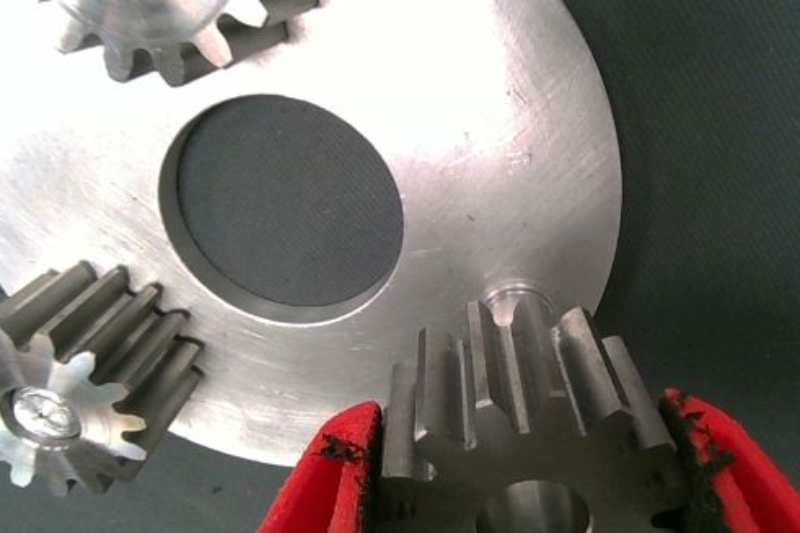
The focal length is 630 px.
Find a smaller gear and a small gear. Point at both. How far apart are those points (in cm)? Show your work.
Smaller gear: pixel (531, 473), depth ≈ 7.9 cm
Small gear: pixel (67, 382), depth ≈ 11.9 cm
Difference in the image plane ≈ 8.6 cm
Depth difference = 11.9 − 7.9 = 4.0 cm
Straight-line distance = √(difference in the image plane² + depth difference²) = √(8.6² + 4.0²) = 9.5 cm
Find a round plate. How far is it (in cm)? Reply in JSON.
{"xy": [440, 44], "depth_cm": 11.2}
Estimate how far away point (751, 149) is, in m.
0.122
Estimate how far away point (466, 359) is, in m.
0.090
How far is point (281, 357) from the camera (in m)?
0.143
